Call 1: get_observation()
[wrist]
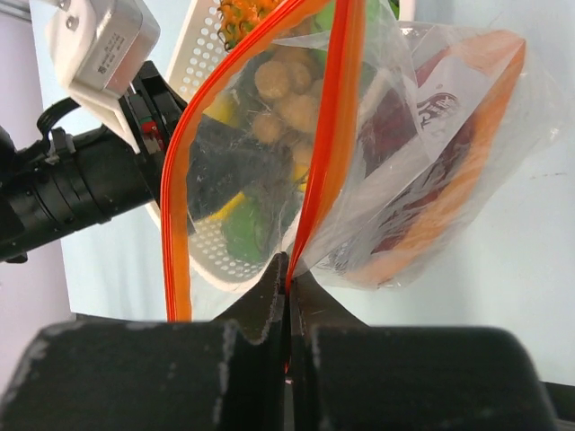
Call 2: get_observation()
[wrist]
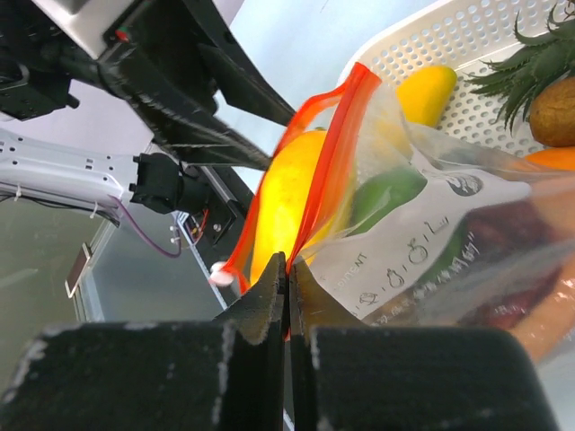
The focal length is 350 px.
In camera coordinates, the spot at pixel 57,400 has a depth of 3.0 cm.
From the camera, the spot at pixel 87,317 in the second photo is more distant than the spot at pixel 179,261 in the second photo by 21.7 cm.
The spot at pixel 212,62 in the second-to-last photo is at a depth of 42.1 cm.
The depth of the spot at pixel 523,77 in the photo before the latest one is 28.2 cm.
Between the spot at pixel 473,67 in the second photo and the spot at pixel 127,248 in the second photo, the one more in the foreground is the spot at pixel 473,67 in the second photo.
